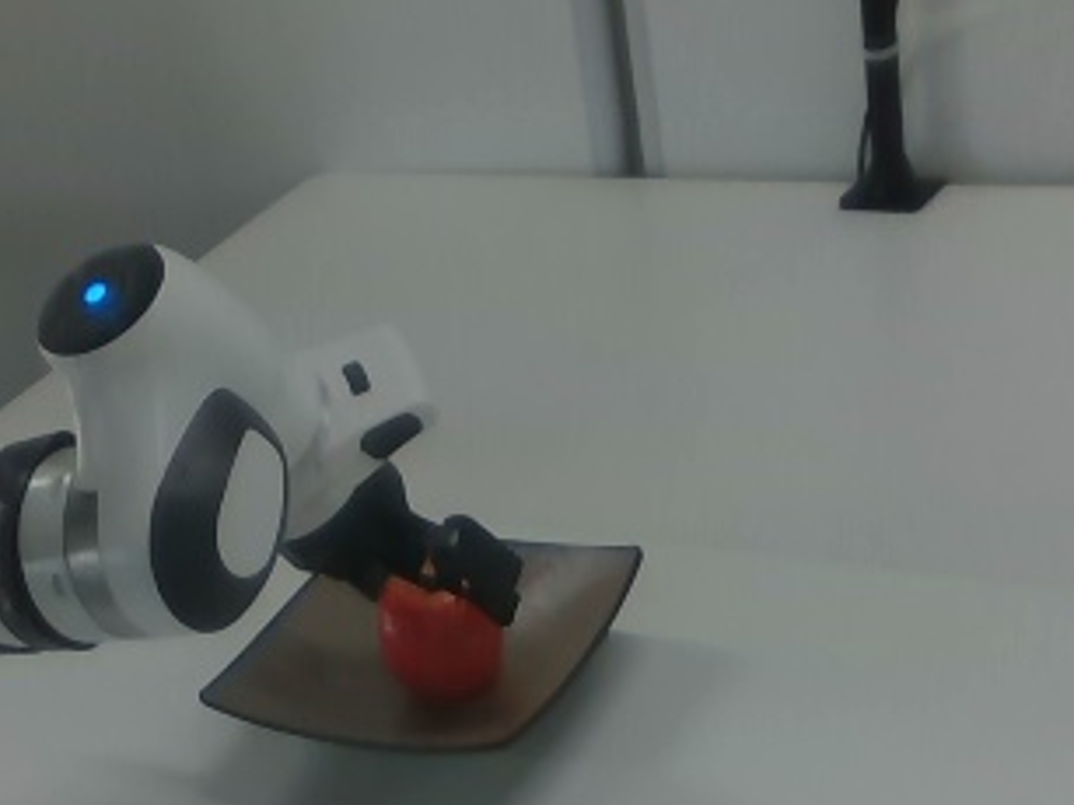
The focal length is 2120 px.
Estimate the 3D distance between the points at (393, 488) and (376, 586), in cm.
14.4
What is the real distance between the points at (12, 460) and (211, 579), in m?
0.13
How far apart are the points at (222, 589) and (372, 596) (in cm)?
29.9
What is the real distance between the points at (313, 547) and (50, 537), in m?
0.18
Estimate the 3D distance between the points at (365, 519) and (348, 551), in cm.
2.1
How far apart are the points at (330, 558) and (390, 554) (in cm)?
4.7
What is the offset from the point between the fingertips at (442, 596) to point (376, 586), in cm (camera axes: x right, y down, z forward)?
-4.0, -0.7, 1.6
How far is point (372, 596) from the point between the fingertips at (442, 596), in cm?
4.4
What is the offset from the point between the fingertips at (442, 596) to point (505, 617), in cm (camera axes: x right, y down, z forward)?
3.6, 1.3, -3.4
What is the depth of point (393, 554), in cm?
116.3
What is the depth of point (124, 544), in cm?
95.5
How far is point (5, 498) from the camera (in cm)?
99.3
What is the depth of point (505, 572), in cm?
117.0
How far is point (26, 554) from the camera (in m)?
0.98
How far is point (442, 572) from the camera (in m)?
1.18
